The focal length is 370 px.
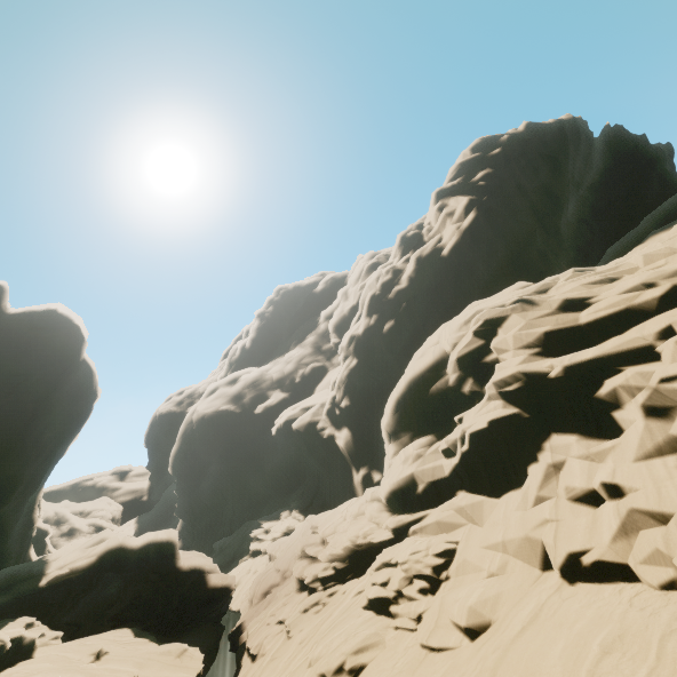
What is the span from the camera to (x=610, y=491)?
10.8 metres

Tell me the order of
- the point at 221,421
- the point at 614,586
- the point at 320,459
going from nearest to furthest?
the point at 614,586, the point at 320,459, the point at 221,421

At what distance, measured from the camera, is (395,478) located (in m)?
21.4

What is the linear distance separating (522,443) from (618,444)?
4015mm

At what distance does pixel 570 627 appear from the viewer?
8.89 m

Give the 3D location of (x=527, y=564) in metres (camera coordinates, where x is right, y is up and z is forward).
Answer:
(6.35, -7.58, 12.31)

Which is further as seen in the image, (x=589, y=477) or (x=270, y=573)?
(x=270, y=573)

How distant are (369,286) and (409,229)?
9386 mm

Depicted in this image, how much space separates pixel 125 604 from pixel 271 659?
30.9ft

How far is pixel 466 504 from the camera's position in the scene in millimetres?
16461

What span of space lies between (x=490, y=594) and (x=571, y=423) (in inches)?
254

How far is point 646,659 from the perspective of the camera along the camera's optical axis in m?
6.77

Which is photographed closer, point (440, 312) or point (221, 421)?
point (440, 312)

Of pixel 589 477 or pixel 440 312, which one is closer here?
pixel 589 477

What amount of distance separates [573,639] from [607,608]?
117 centimetres

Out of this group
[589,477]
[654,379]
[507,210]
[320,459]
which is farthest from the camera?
[320,459]

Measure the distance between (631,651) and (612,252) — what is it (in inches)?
1224

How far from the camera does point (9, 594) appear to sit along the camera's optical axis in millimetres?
20199

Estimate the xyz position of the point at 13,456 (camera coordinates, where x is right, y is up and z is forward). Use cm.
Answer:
(-2617, -954, 2952)

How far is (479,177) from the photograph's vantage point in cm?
4217

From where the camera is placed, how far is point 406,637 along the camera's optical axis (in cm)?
1336

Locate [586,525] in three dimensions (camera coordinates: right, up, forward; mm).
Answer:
(7390, -5583, 10942)

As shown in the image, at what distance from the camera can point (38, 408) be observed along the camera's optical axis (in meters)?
31.0
